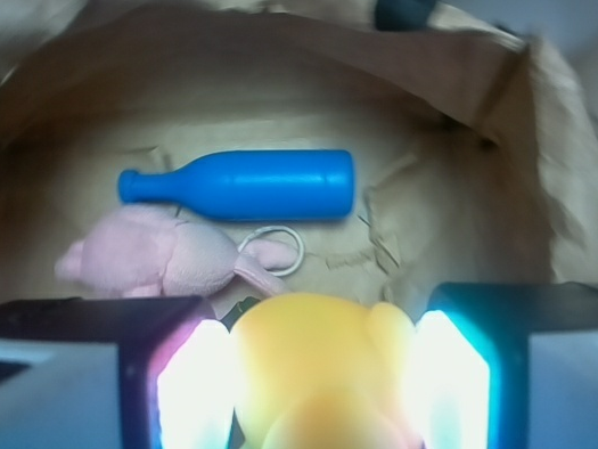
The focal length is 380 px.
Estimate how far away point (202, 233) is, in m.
0.16
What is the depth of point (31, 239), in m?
0.18
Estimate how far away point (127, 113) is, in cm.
19.4
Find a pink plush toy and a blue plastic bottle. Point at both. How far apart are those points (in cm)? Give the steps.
Pink plush toy: pixel (160, 256), depth ~ 15.1 cm
Blue plastic bottle: pixel (244, 186), depth ~ 17.1 cm
Difference in the image plane ~ 4.3 cm
Depth difference = 17.1 - 15.1 = 2.0 cm
Straight-line distance = sqrt(difference in the image plane**2 + depth difference**2) = sqrt(4.3**2 + 2.0**2) = 4.7 cm
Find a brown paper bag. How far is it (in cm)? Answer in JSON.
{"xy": [244, 46], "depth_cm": 17.5}
